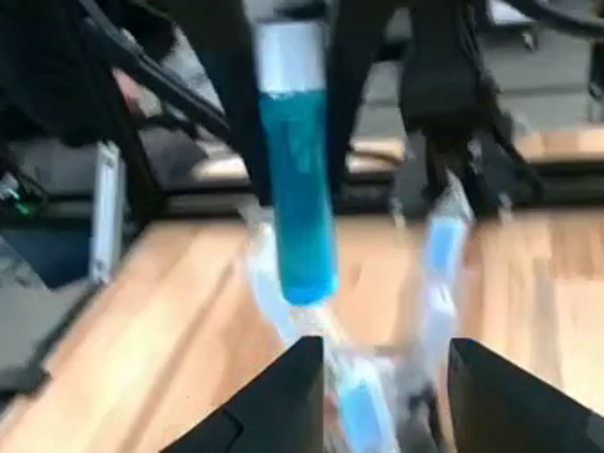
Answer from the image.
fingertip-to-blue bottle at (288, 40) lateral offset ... Left 2.3cm.
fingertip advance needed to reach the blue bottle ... 8.9cm.
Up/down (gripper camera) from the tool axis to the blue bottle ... Up.
